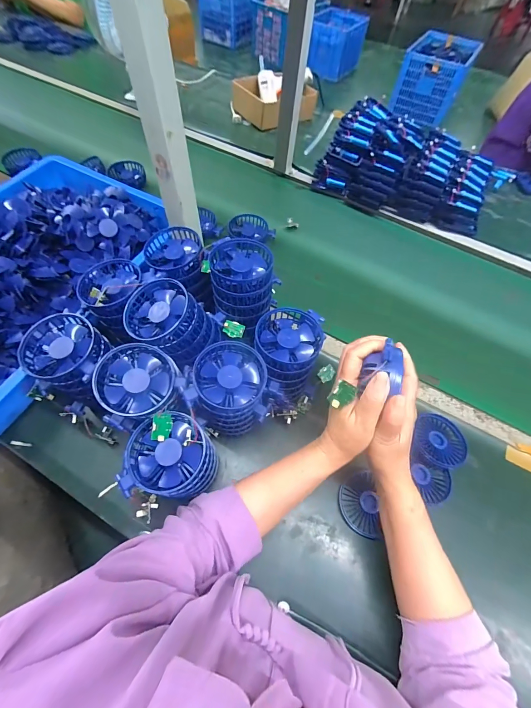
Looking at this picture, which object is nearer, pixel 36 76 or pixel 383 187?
pixel 383 187

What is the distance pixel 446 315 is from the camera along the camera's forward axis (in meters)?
0.864

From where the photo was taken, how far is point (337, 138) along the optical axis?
2.513 feet

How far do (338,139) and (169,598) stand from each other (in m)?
0.928

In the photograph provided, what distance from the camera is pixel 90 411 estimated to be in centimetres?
45.0

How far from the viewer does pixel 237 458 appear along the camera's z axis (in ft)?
1.586

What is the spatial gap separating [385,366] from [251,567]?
0.305 meters

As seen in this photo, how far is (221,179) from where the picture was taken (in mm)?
806

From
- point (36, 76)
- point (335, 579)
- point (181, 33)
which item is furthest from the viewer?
point (181, 33)

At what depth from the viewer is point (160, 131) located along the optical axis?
1.269ft

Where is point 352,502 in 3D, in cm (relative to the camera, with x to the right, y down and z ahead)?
(12.6, 21.5, 44.5)

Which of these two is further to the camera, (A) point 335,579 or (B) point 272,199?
(B) point 272,199

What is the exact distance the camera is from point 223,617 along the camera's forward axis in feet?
0.797

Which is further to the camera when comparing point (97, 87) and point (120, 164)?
point (97, 87)

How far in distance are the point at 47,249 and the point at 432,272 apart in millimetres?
873

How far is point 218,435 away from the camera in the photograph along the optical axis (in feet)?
1.521

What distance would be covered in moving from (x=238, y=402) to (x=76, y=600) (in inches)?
9.24

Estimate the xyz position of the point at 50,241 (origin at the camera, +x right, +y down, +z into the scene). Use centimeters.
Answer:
(-36.8, -19.2, 52.7)

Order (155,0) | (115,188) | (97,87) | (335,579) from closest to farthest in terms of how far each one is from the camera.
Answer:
(155,0)
(335,579)
(115,188)
(97,87)

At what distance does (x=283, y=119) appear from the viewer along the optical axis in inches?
28.12

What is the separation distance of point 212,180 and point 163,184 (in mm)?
395

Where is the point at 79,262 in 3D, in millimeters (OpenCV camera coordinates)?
(-322, -159, 535)

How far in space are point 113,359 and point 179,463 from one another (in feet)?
0.488
